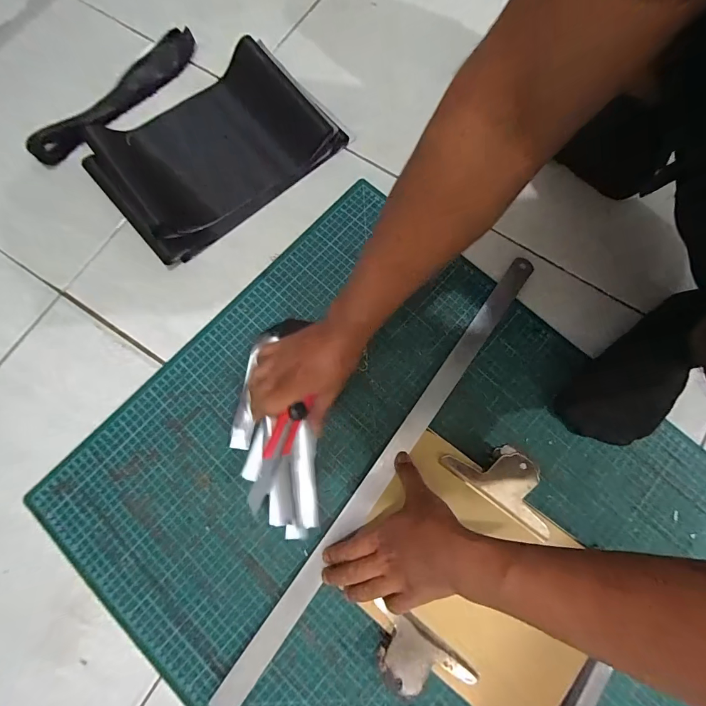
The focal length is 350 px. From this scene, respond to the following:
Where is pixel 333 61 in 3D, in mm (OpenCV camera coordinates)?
(-30, -457, 552)

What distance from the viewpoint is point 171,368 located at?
17.92 inches

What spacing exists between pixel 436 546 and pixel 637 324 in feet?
1.249

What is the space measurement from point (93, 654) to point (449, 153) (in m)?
0.605

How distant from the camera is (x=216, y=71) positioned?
559 mm

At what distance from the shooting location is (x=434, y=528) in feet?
1.042

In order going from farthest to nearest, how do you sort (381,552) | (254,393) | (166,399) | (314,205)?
(314,205) → (166,399) → (254,393) → (381,552)

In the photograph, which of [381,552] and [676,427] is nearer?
[381,552]

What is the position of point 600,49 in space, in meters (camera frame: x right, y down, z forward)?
(0.126, -0.154, 0.179)

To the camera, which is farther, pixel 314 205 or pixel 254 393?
pixel 314 205

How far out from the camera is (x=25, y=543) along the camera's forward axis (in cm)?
41.3

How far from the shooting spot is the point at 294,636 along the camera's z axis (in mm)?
387

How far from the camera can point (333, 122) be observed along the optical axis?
50.8cm

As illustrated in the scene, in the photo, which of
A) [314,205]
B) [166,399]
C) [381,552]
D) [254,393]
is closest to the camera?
[381,552]

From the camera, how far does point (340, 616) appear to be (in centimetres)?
39.2

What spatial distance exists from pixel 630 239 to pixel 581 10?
0.436 metres

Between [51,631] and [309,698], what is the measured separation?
0.295 metres

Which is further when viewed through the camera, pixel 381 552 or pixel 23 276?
pixel 23 276

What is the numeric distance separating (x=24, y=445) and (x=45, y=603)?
0.182m

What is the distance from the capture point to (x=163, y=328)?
1.554 ft

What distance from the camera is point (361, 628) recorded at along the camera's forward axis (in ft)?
1.282

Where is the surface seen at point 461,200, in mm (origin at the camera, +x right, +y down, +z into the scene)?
(80, -112, 259)

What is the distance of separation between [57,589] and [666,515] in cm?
71.2
